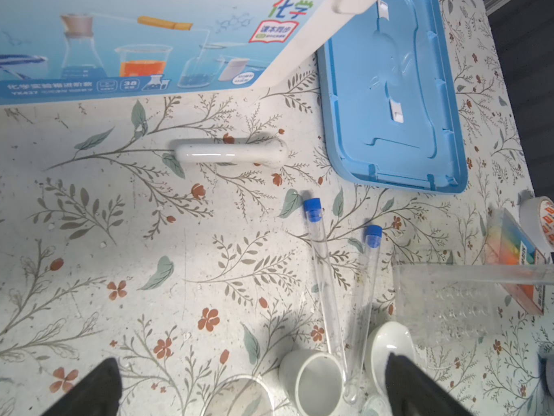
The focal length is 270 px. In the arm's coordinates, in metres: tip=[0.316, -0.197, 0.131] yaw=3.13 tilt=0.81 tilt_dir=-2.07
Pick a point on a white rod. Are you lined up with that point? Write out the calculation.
White rod: at (231, 153)
Going straight down, the gripper lands at: (178, 327)
Gap right in the picture ≈ 0.032 m
Gap up in the picture ≈ 0.126 m
Picture right, in the arm's axes = (cos(yaw), sin(yaw)) = (cos(3.13), sin(3.13)) = (-1.000, 0.012)
Picture up, in the arm's axes = (-sin(yaw), cos(yaw)) = (-0.012, -1.000)
Move = gap right * picture right + gap up * picture up = 0.032 * (-1.000, 0.012) + 0.126 * (-0.012, -1.000) = (-0.034, -0.126) m
Goal = tip + move = (0.316, -0.197) + (-0.034, -0.126) = (0.282, -0.323) m
Length of the move = sqrt((-0.034)^2 + (-0.126)^2) = 0.131 m
Lined up (within 0.02 m)? 0.131 >= 0.02, so no
